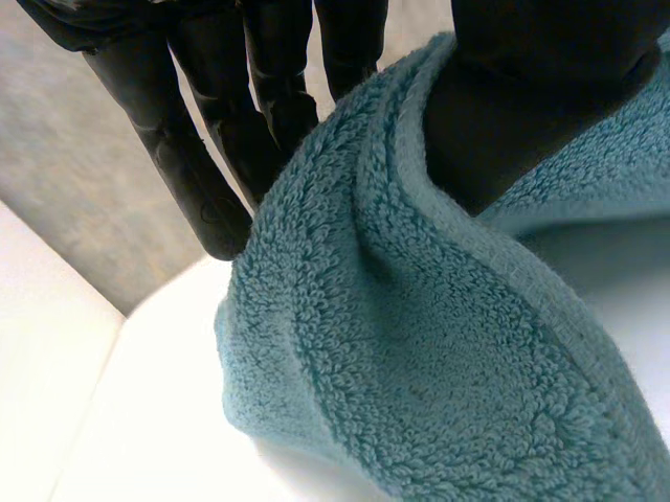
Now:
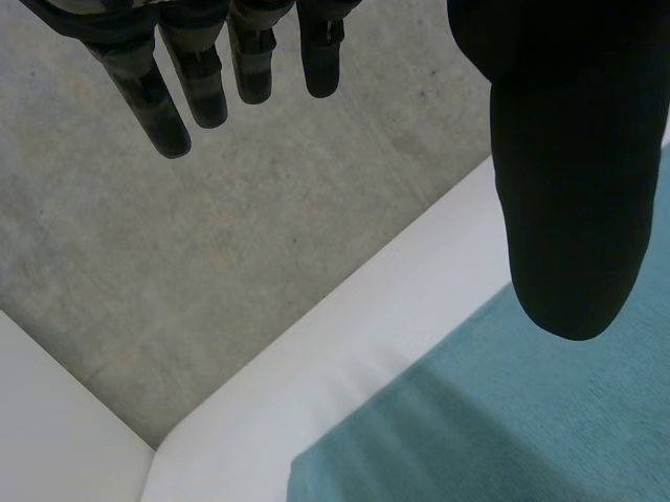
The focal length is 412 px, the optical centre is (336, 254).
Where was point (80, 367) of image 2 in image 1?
[56, 240]
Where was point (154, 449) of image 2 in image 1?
[125, 315]
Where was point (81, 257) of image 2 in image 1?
[53, 136]
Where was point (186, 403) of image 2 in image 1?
[155, 280]
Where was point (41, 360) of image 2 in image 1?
[19, 229]
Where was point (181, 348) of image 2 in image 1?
[151, 232]
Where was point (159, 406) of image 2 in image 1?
[131, 281]
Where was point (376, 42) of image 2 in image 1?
out of view
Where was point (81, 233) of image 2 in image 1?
[52, 112]
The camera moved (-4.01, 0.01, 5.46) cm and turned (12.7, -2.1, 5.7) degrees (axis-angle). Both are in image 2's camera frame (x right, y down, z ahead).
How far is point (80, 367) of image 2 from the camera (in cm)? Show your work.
Same point in image 1: (56, 240)
Lens distortion: small
Corrected for the turn = (56, 240) rotated by (-12.7, 2.1, -5.7) degrees = (76, 359)
Parallax in y = 359 - 367 = -8 px, too small to triangulate
Depth by eye ≈ 57.2 cm
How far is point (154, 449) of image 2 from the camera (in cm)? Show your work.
Same point in image 1: (125, 315)
Lens distortion: small
Corrected for the turn = (125, 315) rotated by (-12.7, 2.1, -5.7) degrees = (143, 433)
Parallax in y = 433 - 449 = -16 px
Pixels from centre = 433 - 254 = 179 px
Depth = (focal length * move down - pixels from centre * move ahead) / parallax = (412 * 0.01 - 179 * 5.46) / (-16) = (4.12 - 977.34) / (-16) = -973.22 / (-16) = 60.8 cm
